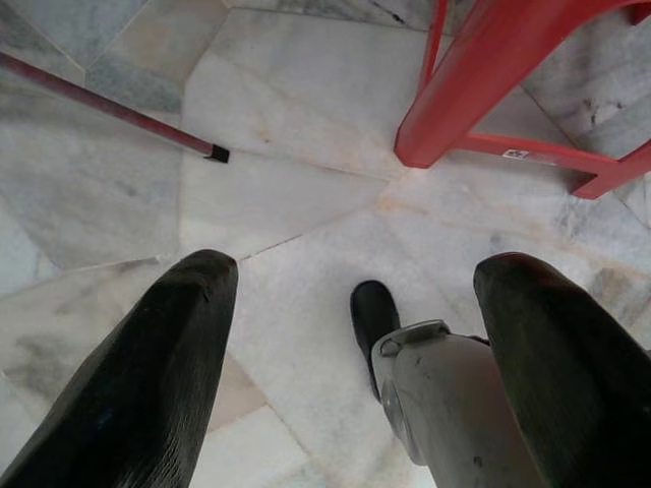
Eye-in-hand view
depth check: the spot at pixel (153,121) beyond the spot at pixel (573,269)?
No
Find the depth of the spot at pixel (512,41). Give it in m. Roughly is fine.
0.34 m
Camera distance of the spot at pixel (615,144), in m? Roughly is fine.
0.66 m
